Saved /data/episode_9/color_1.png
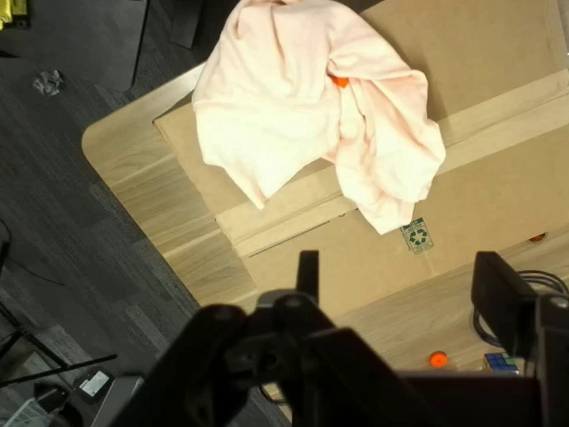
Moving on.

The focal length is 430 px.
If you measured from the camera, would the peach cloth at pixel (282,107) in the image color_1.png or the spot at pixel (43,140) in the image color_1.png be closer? Of the spot at pixel (43,140) in the image color_1.png and the peach cloth at pixel (282,107) in the image color_1.png, the one nearer the lens is the peach cloth at pixel (282,107) in the image color_1.png.
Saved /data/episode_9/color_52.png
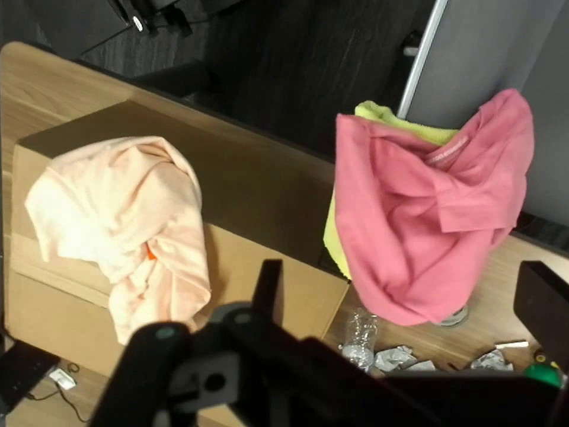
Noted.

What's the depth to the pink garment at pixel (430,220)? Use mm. Along the camera's viewing axis, the pink garment at pixel (430,220) is 328 millimeters out.
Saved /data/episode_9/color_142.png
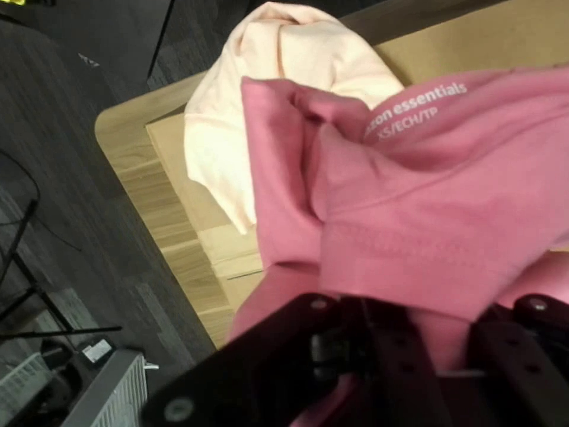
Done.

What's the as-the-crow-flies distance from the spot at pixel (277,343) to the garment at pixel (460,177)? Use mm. The distance separating the spot at pixel (277,343) and the garment at pixel (460,177) is roughly 68 millimeters.
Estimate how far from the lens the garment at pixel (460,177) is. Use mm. The depth at the garment at pixel (460,177) is 120 millimeters.
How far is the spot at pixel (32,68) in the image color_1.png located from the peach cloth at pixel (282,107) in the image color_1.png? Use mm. The 3D distance between the spot at pixel (32,68) in the image color_1.png and the peach cloth at pixel (282,107) in the image color_1.png comes to 1351 millimeters.
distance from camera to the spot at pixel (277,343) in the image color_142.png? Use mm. Measured from the camera, the spot at pixel (277,343) in the image color_142.png is 103 millimeters away.
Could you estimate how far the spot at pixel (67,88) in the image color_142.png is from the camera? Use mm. From where the picture was taken, the spot at pixel (67,88) in the image color_142.png is about 1588 millimeters away.
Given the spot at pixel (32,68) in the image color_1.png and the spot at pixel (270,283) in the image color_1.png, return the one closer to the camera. Of the two, the spot at pixel (32,68) in the image color_1.png and the spot at pixel (270,283) in the image color_1.png, the one nearest the camera is the spot at pixel (270,283) in the image color_1.png.
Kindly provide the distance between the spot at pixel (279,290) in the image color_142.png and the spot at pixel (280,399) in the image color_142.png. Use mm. Measured in 3D, the distance from the spot at pixel (279,290) in the image color_142.png to the spot at pixel (280,399) in the image color_142.png is 50 millimeters.
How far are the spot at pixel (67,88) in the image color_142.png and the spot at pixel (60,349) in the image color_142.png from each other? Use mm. The real-world distance between the spot at pixel (67,88) in the image color_142.png and the spot at pixel (60,349) in the image color_142.png is approximately 1290 millimeters.
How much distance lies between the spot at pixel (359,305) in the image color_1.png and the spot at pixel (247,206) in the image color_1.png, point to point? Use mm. The vector from the spot at pixel (359,305) in the image color_1.png to the spot at pixel (247,206) in the image color_1.png has a length of 222 millimeters.
